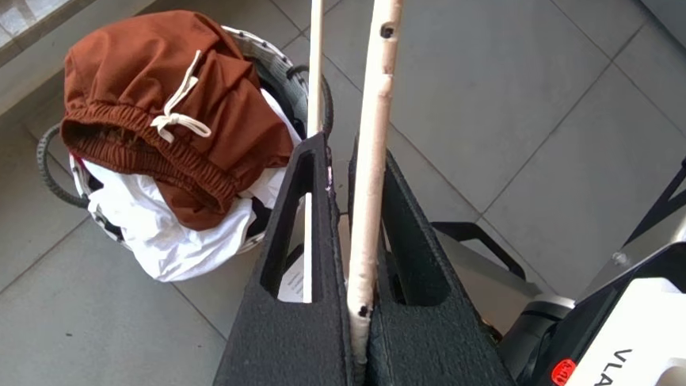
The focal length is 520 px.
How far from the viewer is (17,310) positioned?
94.5 centimetres

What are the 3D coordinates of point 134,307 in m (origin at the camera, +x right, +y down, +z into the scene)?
(-0.417, 0.229, 1.007)

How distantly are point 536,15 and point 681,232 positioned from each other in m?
1.14

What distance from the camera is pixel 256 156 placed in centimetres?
71.9

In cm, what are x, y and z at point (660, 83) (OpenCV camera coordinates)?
(86.6, -30.2, 149.2)

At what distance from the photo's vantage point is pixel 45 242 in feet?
3.20

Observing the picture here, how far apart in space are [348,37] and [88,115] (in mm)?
770

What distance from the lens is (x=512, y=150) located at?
1.32 m

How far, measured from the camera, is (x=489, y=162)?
1.30 meters

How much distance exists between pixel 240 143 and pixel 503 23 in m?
0.95

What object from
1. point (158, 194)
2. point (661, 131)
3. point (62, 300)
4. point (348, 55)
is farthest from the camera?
point (661, 131)

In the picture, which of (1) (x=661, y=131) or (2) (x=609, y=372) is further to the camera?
(1) (x=661, y=131)

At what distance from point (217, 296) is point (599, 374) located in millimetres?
812

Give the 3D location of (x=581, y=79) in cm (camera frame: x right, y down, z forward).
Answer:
(62.4, -30.1, 141.7)

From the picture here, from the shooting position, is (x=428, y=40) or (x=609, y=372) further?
(x=428, y=40)

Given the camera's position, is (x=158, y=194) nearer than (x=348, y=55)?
Yes

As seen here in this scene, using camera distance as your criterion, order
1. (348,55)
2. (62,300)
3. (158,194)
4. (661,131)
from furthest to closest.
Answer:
(661,131) > (348,55) > (62,300) > (158,194)

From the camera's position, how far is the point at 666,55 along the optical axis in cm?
151.5

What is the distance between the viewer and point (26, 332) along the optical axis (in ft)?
3.10

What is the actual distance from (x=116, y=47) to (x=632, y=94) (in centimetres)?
135.0

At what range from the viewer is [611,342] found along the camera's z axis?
1.281 ft

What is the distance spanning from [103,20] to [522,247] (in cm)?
106.0

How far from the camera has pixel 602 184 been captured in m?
1.38
